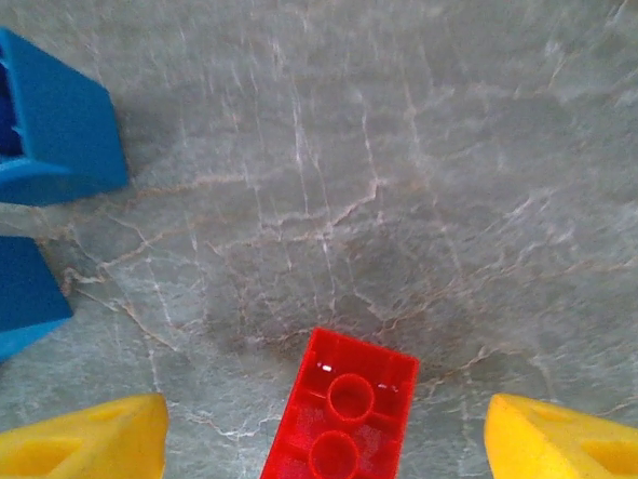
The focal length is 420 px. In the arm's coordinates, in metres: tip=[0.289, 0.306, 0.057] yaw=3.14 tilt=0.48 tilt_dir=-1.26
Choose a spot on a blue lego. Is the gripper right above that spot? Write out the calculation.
Blue lego: at (49, 148)
Where the gripper would land: (339, 387)
Error right in the image ≈ -0.068 m
Error up in the image ≈ 0.062 m
Image right, in the arm's axes = (cos(yaw), sin(yaw)) = (cos(3.14), sin(3.14)) = (-1.000, 0.002)
Image up, in the arm's axes = (-sin(yaw), cos(yaw)) = (-0.002, -1.000)
Move = error right · image right + error up · image up = -0.068 · (-1.000, 0.002) + 0.062 · (-0.002, -1.000) = (0.068, -0.062) m
Target = tip + move = (0.289, 0.306) + (0.068, -0.062) = (0.357, 0.244) m
Length of the move = √(0.068² + (-0.062)²) = 0.092 m
Lined up (within 0.02 m)? 0.092 ≥ 0.02, so no
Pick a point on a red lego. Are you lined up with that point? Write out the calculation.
Red lego: at (333, 464)
Where the gripper would land: (339, 387)
Error right in the image ≈ -0.001 m
Error up in the image ≈ -0.018 m
Image right, in the arm's axes = (cos(yaw), sin(yaw)) = (cos(3.14), sin(3.14)) = (-1.000, 0.002)
Image up, in the arm's axes = (-sin(yaw), cos(yaw)) = (-0.002, -1.000)
Move = error right · image right + error up · image up = -0.001 · (-1.000, 0.002) + (-0.018) · (-0.002, -1.000) = (0.001, 0.018) m
Target = tip + move = (0.289, 0.306) + (0.001, 0.018) = (0.290, 0.324) m
Length of the move = √(0.001² + 0.018²) = 0.018 m
Lined up (within 0.02 m)? 0.018 < 0.02, so yes
